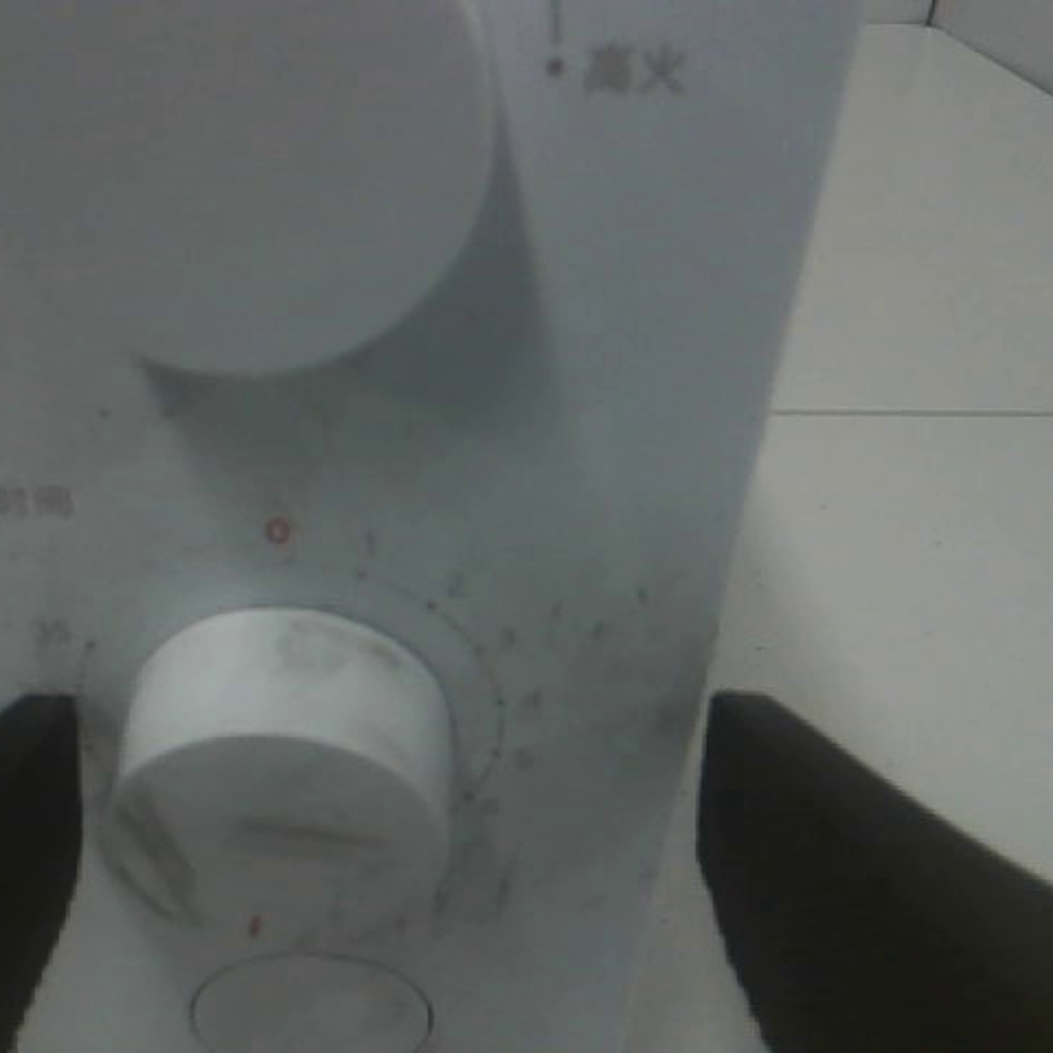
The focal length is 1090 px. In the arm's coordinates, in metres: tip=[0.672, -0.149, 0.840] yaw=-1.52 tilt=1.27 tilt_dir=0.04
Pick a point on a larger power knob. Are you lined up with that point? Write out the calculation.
Larger power knob: at (220, 178)
Going straight down, the gripper lands at: (393, 767)
Gap right in the image ≈ -0.015 m
Gap up in the image ≈ -0.001 m
Image right, in the arm's axes = (cos(yaw), sin(yaw)) = (cos(-1.52), sin(-1.52)) = (0.051, -0.999)
Image up, in the arm's axes = (-sin(yaw), cos(yaw)) = (0.999, 0.051)
Move = gap right × image right + gap up × image up = -0.015 × (0.051, -0.999) + (-0.001) × (0.999, 0.051) = (-0.002, 0.015) m
Target = tip + move = (0.672, -0.149) + (-0.002, 0.015) = (0.670, -0.134) m
Distance to move = √((-0.002)² + 0.015²) = 0.015 m
Lined up (within 0.02 m)? 0.015 < 0.02, so yes
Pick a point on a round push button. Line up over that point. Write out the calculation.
Round push button: at (316, 1016)
Going straight down, the gripper lands at: (393, 767)
Gap right in the image ≈ -0.009 m
Gap up in the image ≈ 0.005 m (as if seen from straight overhead; perspective puts the point's pixel below the landing spot)
Image right, in the arm's axes = (cos(yaw), sin(yaw)) = (cos(-1.52), sin(-1.52)) = (0.051, -0.999)
Image up, in the arm's axes = (-sin(yaw), cos(yaw)) = (0.999, 0.051)
Move = gap right × image right + gap up × image up = -0.009 × (0.051, -0.999) + 0.005 × (0.999, 0.051) = (0.005, 0.009) m
Target = tip + move = (0.672, -0.149) + (0.005, 0.009) = (0.677, -0.140) m
Distance to move = √(0.005² + 0.009²) = 0.010 m
Lined up before moving (within 0.02 m)? 0.010 < 0.02, so yes
